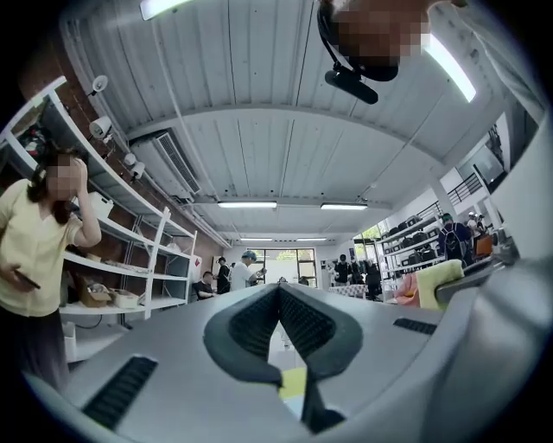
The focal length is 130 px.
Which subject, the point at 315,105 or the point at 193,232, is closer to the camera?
the point at 315,105

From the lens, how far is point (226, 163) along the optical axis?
2.06 metres

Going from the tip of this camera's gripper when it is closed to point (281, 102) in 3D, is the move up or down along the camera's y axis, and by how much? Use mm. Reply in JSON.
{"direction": "up", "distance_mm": 1423}

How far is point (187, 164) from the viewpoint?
1909mm

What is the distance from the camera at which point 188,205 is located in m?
2.58

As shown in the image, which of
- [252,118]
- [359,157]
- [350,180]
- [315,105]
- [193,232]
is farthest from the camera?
[193,232]

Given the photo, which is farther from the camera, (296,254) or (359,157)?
(296,254)

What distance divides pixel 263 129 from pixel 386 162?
2232 millimetres

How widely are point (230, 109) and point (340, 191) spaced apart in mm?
2611

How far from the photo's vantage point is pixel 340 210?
11.434ft

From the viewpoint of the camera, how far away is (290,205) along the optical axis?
2909 mm

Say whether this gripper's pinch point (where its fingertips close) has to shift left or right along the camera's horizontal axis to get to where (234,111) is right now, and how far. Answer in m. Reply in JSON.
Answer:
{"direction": "left", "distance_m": 0.452}

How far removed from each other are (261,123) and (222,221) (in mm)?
3409

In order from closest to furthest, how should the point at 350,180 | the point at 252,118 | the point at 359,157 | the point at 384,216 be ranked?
1. the point at 252,118
2. the point at 359,157
3. the point at 350,180
4. the point at 384,216

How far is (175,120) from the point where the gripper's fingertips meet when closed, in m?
1.98

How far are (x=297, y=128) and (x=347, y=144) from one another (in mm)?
821

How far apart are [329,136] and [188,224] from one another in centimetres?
370.1

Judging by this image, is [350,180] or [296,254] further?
[296,254]

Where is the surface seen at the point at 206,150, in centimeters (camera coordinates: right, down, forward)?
(-108.4, -109.1, 177.3)

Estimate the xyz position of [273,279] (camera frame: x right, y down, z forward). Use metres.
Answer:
(-0.102, 2.475, 5.206)

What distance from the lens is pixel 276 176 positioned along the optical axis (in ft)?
7.85

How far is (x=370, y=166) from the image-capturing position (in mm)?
2020

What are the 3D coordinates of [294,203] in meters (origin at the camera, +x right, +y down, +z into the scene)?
(0.414, -0.373, 2.913)

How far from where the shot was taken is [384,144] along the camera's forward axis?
1544 mm

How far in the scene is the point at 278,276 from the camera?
5.23 m

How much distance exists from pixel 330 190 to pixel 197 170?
9.031 ft

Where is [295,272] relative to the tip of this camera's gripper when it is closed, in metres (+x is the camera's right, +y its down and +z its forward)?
(0.848, 2.204, 5.205)
